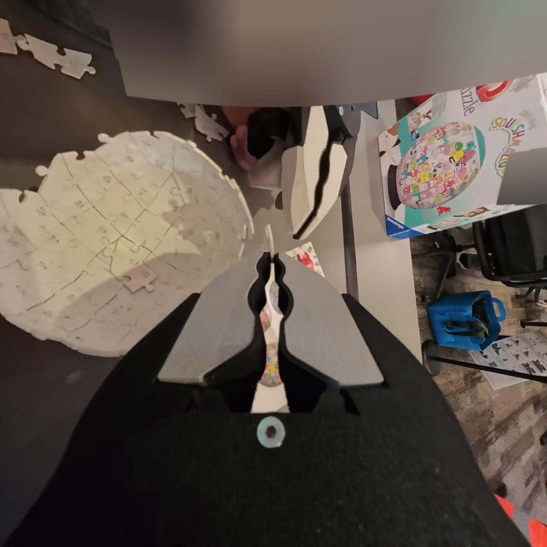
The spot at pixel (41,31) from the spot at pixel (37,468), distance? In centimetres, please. 32.4
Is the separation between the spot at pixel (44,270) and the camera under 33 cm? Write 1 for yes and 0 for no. 1
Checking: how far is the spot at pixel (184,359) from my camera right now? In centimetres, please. 6.8
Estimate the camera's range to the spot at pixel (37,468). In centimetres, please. 15.0
